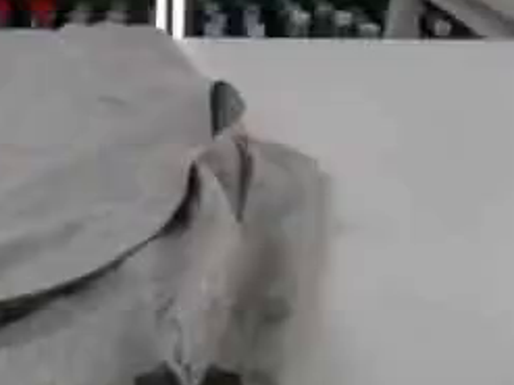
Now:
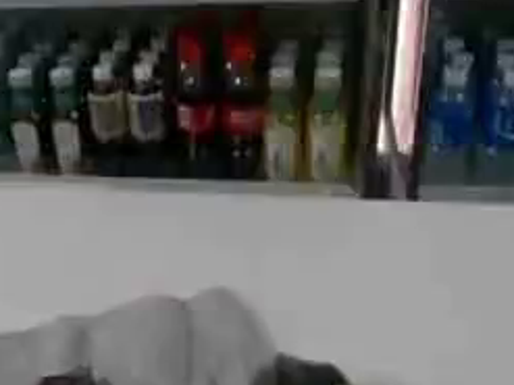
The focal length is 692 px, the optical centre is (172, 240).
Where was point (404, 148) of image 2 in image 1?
hidden
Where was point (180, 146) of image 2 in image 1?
out of view
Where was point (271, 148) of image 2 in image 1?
hidden
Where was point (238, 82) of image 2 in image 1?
hidden
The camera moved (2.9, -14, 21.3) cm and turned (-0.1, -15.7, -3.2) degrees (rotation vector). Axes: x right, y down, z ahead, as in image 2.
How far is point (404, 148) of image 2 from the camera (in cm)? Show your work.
Same point in image 1: hidden, so can't triangulate
Depth ≈ 97.1 cm
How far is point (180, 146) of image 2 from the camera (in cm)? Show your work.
Same point in image 1: out of view, so can't triangulate
Depth ≈ 113.6 cm
